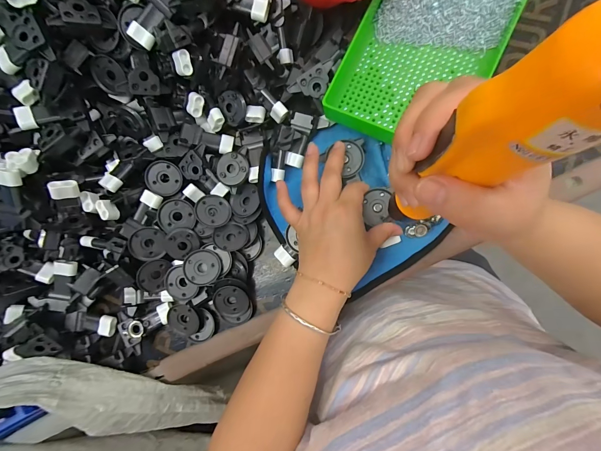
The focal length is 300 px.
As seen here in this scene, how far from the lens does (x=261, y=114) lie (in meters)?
0.358

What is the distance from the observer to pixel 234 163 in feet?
1.166

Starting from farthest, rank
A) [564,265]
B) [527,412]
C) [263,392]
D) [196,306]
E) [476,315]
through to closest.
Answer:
1. [196,306]
2. [476,315]
3. [263,392]
4. [564,265]
5. [527,412]

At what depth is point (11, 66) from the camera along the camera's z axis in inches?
12.46

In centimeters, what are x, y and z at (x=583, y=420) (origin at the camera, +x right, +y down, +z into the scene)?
(15.6, 10.7, 16.3)

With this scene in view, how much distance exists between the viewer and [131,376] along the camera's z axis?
0.370m

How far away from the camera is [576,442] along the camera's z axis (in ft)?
0.514

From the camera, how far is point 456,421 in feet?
0.633

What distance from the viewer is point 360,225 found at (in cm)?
27.7

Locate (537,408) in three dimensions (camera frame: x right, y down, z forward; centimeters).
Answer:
(14.2, 11.0, 17.8)

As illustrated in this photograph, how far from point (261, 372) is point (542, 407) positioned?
0.203 m

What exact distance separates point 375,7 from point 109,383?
541 millimetres

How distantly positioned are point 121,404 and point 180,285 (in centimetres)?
16.0

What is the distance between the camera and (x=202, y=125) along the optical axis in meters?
0.383

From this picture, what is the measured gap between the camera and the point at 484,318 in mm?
312

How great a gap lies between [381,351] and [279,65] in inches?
13.59

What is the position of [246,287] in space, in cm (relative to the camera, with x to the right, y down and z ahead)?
(-6.6, 7.5, 36.1)

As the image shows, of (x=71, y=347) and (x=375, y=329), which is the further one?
(x=71, y=347)

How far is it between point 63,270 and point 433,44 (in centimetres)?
51.3

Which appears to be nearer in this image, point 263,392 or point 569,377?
point 569,377

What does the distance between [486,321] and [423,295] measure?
0.219ft

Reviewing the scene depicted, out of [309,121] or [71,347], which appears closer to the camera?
[309,121]

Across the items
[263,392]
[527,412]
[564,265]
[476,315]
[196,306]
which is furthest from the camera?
[196,306]
